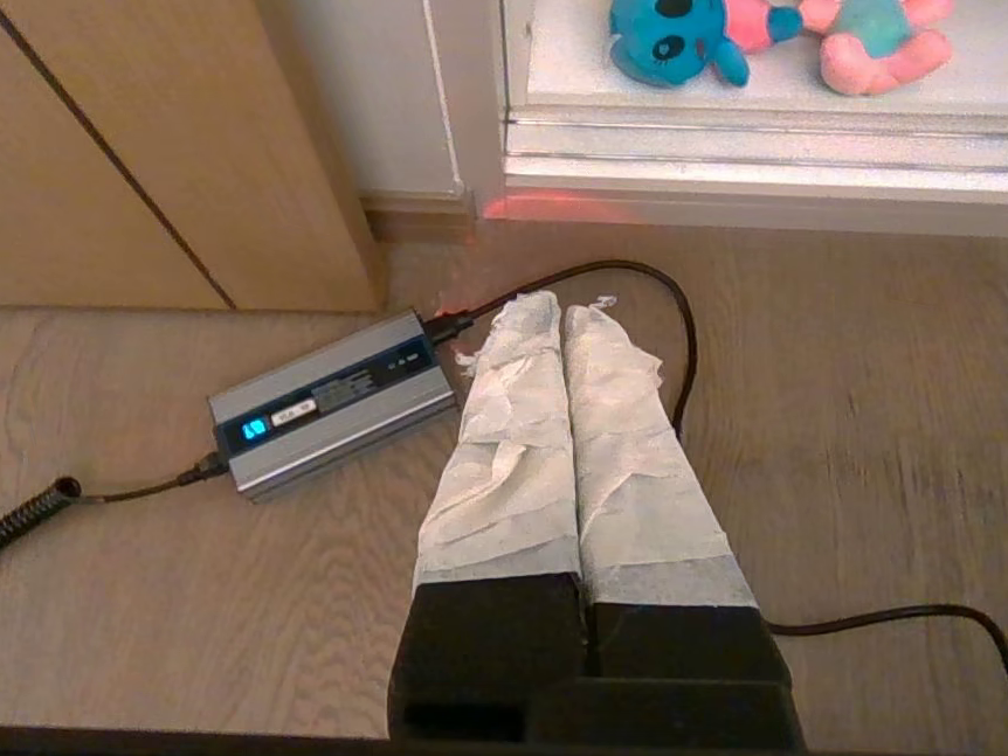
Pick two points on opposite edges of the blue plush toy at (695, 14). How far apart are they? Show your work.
Physical size ≈ 19.6 cm
Opposite edges: (610, 14), (799, 14)
Apparent size = 799 − 610 = 189 px
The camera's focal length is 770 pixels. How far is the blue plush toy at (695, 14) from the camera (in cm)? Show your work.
Distance from the camera = focal length × physical size ÷ apparent size = 770 × 19.6 ÷ 189 = 79.9 cm
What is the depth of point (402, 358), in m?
0.77
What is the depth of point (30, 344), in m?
0.86
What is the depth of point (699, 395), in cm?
78.3
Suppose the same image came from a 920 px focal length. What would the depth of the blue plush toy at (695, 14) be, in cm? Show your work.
Distance from the camera = focal length × physical size ÷ apparent size = 920 × 19.6 ÷ 189 = 95.4 cm
